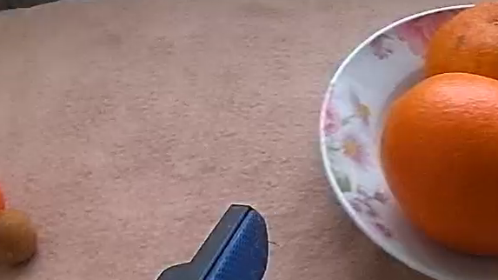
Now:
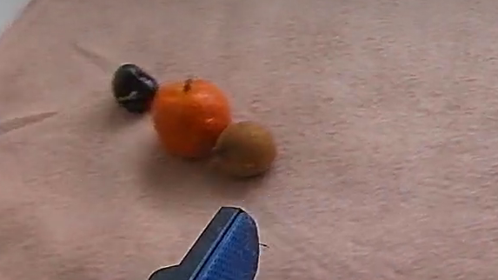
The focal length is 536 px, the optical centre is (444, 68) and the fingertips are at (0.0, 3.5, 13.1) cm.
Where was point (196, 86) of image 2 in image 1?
out of view
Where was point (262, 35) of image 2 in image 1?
[44, 105]
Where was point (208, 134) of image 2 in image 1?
out of view
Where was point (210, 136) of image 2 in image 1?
out of view
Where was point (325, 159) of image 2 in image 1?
[80, 240]
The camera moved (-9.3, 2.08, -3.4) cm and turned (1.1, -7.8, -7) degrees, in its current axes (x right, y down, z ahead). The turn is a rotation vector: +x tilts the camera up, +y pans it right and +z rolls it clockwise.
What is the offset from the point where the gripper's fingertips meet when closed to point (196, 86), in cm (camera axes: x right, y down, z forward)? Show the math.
Same point in image 1: out of view, so can't triangulate
Depth by eye ≈ 24.1 cm
Right of the camera ≈ -12.1 cm
Down from the camera ≈ 0.9 cm
Offset = (right, down, depth) - fingertips = (-12.1, 0.9, 24.1) - (0.0, 3.5, 13.1) = (-12.1, -2.6, 11.0) cm
Between the fingers? no
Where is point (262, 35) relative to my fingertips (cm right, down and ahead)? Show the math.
Same point in image 1: (44, 105)
Lens distortion: too large to triangulate
Depth by eye ≈ 32.0 cm
Right of the camera ≈ -11.3 cm
Down from the camera ≈ -2.1 cm
Offset = (right, down, depth) - fingertips = (-11.3, -2.1, 32.0) - (0.0, 3.5, 13.1) = (-11.3, -5.6, 18.9) cm
Between the fingers? no
